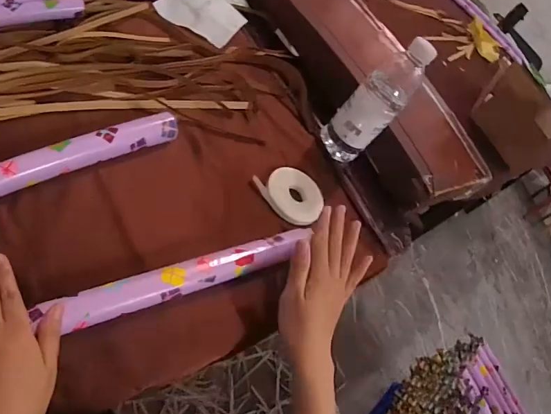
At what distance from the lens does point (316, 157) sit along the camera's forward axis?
60.0 centimetres

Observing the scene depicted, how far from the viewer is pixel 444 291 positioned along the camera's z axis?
6.171 ft

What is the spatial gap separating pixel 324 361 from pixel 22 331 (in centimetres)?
28.2

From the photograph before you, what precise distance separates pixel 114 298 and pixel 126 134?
185 millimetres

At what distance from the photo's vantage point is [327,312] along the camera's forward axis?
0.417 m

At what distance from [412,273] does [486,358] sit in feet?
3.124

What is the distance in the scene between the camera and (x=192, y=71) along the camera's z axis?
1.844 ft

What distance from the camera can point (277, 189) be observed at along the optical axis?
1.729ft

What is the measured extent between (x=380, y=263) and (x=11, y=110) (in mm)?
506

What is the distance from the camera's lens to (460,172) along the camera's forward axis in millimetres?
689

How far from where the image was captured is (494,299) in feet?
6.941

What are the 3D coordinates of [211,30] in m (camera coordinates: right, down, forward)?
(-0.091, -0.295, 0.661)

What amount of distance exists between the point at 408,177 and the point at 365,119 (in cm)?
14.9

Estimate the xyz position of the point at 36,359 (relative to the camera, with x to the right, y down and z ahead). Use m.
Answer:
(-0.175, 0.111, 0.264)

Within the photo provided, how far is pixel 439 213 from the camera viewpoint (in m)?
1.525

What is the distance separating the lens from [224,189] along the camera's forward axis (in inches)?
19.40

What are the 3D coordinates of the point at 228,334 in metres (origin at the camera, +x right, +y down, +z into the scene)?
(-0.045, 0.126, 0.406)
